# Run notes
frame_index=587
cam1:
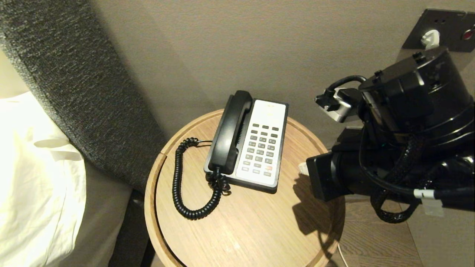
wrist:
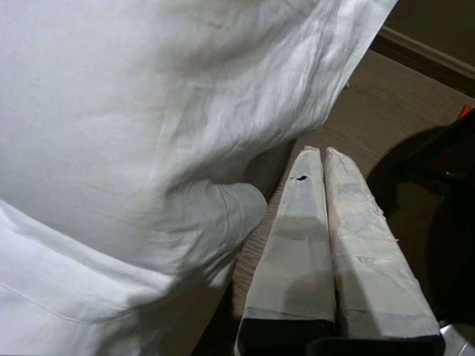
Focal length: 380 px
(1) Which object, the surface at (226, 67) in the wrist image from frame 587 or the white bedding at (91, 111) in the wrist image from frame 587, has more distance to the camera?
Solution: The surface at (226, 67) in the wrist image from frame 587
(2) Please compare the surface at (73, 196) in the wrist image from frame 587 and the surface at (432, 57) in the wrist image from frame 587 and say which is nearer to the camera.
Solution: The surface at (73, 196) in the wrist image from frame 587
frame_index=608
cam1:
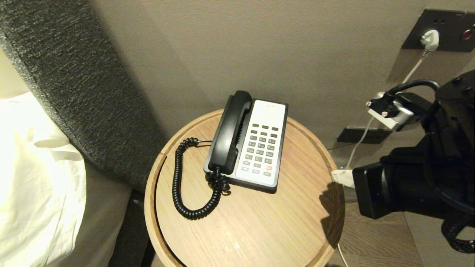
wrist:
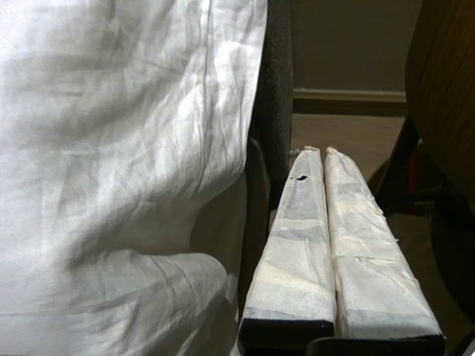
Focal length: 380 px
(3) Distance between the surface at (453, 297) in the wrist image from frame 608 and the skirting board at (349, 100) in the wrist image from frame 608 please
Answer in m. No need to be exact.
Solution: 0.46 m
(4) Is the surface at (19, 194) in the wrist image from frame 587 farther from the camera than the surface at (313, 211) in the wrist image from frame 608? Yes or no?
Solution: Yes
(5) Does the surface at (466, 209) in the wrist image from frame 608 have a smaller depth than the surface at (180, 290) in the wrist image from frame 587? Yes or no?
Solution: No
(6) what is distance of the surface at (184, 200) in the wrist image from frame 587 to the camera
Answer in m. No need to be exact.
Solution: 0.18 m
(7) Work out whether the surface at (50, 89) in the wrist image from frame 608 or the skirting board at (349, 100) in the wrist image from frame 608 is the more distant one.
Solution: The skirting board at (349, 100) in the wrist image from frame 608
